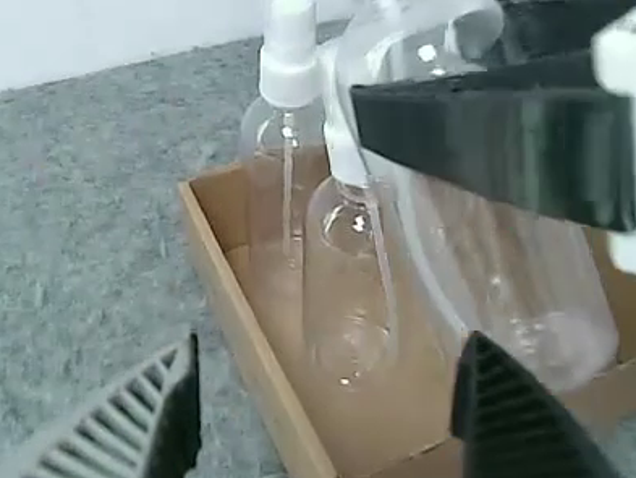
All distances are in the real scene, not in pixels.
As the crow flies, the point at (196, 310) to the point at (233, 201) is 63 mm.
The point at (57, 15) sits 532 mm from the camera.
Seen from the camera, the point at (619, 96) lies at a depth of 102 mm.
The point at (13, 273) lies at a distance from the point at (619, 96) of about 383 mm.
The distance separating the point at (536, 422) and the point at (94, 146) is roughly 436 mm.
From the viewpoint of this photo, the point at (536, 422) is 105 mm away.
Weighing the point at (94, 146) against the point at (233, 201) for camera distance, the nearer is the point at (233, 201).
The camera sees the point at (196, 310) at a depth of 397 mm.
